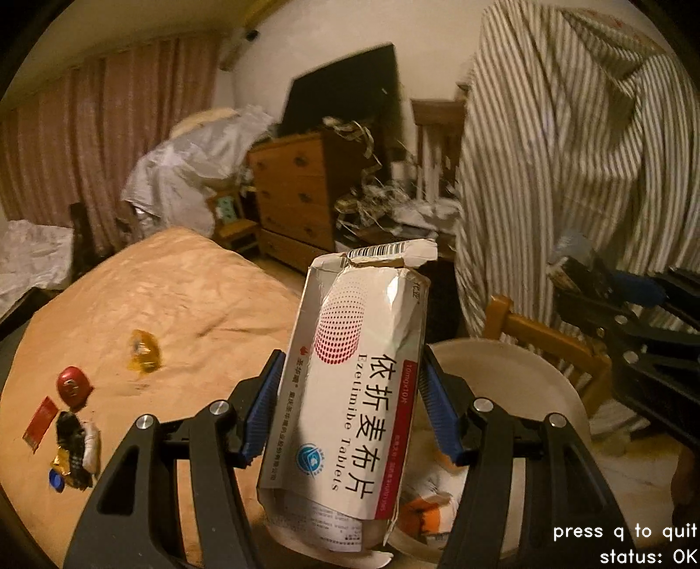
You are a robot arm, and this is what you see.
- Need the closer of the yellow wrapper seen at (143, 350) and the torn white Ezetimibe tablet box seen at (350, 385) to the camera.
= torn white Ezetimibe tablet box
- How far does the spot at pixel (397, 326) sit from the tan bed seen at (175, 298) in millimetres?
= 609
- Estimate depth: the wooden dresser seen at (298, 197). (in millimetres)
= 1333
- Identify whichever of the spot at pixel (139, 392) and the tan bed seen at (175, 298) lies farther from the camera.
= tan bed seen at (175, 298)
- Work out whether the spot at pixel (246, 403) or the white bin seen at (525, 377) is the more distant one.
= white bin seen at (525, 377)
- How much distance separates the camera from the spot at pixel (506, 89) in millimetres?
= 462
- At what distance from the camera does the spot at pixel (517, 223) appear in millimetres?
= 549
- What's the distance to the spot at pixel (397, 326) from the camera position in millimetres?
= 95
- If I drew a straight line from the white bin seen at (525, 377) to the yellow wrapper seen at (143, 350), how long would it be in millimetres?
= 570
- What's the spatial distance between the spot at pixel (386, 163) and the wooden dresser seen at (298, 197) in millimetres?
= 491
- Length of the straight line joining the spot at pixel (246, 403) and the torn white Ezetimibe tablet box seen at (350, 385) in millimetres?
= 36
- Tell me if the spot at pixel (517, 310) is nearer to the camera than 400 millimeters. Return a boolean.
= False
